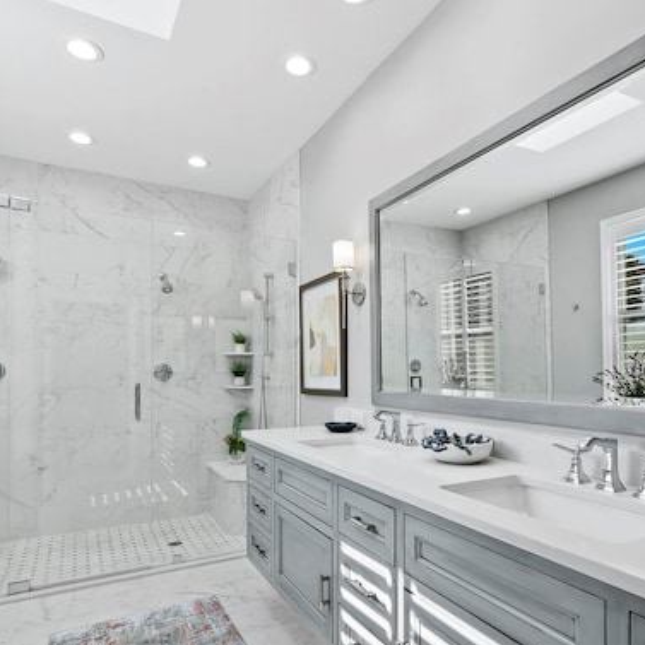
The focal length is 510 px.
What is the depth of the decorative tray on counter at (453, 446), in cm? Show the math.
Endpoints: (421, 442), (492, 453)
Physical size ~ 24.7 cm
Size in pixels = sqrt((492 - 421)**2 + (453 - 442)**2) = 72 px
Depth = focal length * physical size / size in pixels = 510 * 24.7 / 72 = 175.0 cm
